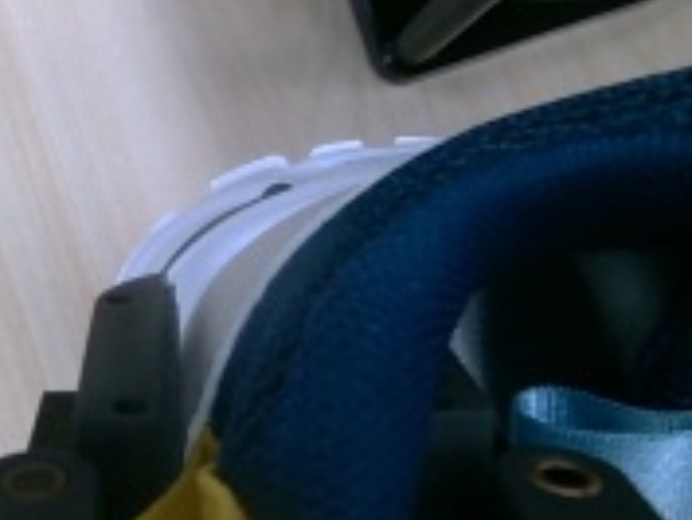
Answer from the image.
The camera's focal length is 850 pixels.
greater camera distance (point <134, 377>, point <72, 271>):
point <72, 271>
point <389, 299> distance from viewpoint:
8.1 cm
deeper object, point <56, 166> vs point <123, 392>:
point <56, 166>
